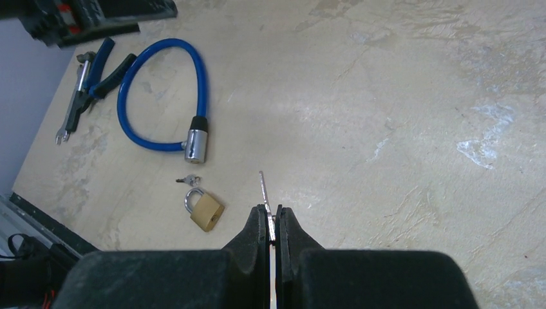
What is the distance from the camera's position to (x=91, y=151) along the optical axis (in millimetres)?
478

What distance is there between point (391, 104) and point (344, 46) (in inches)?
3.69

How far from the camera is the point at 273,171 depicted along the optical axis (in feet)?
1.047

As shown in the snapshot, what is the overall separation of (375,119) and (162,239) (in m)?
0.298

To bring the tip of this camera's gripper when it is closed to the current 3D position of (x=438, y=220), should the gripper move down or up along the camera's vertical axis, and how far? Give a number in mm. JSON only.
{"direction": "down", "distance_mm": 28}

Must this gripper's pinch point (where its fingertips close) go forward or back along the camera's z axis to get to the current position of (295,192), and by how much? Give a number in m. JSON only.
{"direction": "forward", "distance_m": 0.153}

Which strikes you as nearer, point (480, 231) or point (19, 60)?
point (480, 231)

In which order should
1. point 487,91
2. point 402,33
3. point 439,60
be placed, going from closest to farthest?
point 487,91 → point 439,60 → point 402,33

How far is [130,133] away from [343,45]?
13.23 inches

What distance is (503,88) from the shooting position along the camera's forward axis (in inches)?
9.62

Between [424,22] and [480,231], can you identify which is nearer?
[480,231]

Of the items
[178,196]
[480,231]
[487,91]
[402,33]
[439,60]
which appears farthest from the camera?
[178,196]

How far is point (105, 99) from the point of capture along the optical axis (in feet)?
1.648

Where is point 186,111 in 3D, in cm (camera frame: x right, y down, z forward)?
(-13.3, -6.8, 40.5)

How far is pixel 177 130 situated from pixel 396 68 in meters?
0.296

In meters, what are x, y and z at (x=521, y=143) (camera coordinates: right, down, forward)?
(0.202, -0.012, 0.228)

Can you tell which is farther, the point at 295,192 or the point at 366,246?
the point at 295,192

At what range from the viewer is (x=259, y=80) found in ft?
1.190

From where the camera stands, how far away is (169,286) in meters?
0.032

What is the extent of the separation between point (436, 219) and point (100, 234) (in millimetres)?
445

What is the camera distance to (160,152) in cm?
40.5

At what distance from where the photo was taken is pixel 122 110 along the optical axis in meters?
0.458

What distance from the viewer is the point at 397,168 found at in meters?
0.264

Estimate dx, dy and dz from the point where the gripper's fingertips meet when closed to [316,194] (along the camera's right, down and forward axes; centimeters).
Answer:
(4.2, 1.1, 14.3)

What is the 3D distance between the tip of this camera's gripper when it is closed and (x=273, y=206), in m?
0.161

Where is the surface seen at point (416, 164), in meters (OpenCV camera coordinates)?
(0.129, 0.006, 0.258)

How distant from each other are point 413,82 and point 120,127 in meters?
0.440
